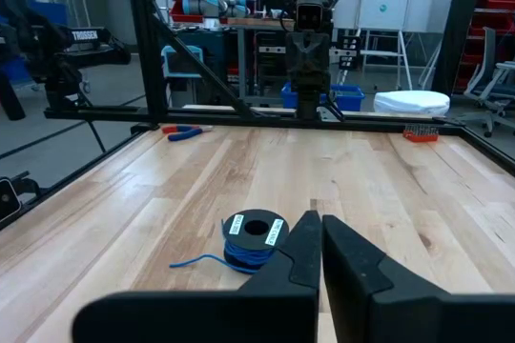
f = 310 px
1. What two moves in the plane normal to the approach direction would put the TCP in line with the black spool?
Translate 52 mm left and 116 mm down.
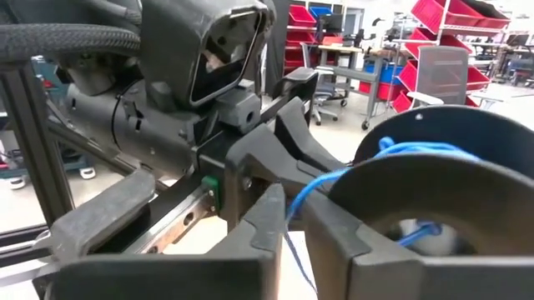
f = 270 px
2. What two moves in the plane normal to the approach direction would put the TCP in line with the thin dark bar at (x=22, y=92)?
Translate 338 mm left and 4 mm up.
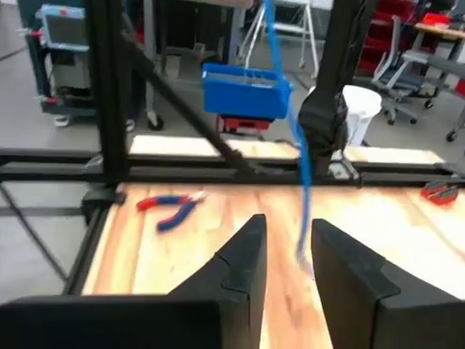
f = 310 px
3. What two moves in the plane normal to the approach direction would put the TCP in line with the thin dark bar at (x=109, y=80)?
Translate 219 mm left and 28 mm up.
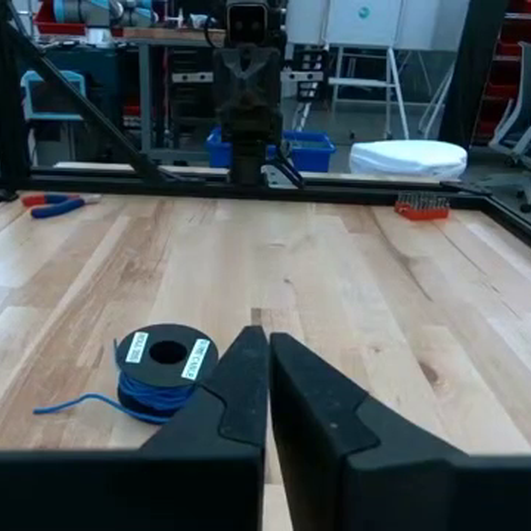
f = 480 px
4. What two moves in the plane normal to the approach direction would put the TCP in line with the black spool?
Translate 52 mm left and 120 mm down.
